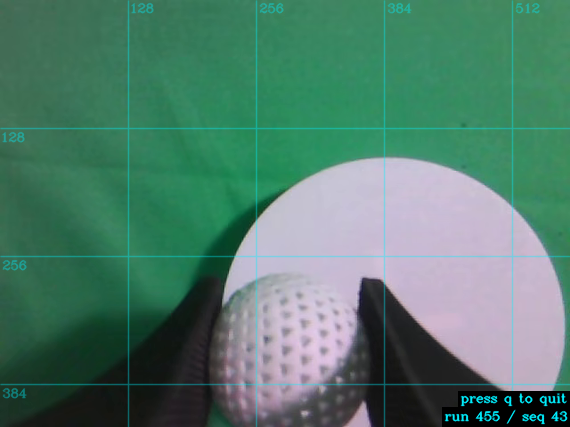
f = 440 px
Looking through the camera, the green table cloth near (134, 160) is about 0.211 m away.
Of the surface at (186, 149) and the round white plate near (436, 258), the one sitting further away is the surface at (186, 149).
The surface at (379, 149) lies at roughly 0.183 m from the camera.
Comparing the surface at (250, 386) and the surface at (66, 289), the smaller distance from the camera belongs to the surface at (250, 386).
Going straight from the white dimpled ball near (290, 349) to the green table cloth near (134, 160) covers 0.152 m.
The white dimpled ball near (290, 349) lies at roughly 0.088 m from the camera.
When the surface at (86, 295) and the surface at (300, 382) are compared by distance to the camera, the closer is the surface at (300, 382).
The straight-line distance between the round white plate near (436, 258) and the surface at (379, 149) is 0.050 m.
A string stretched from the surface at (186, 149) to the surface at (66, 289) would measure 0.091 m.
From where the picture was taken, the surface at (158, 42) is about 0.214 m away.
